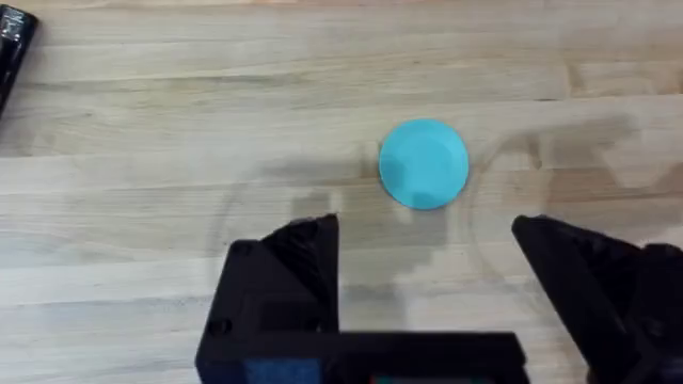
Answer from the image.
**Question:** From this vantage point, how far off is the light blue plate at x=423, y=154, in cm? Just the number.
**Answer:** 49.8

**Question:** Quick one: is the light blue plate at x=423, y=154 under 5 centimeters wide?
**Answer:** No.

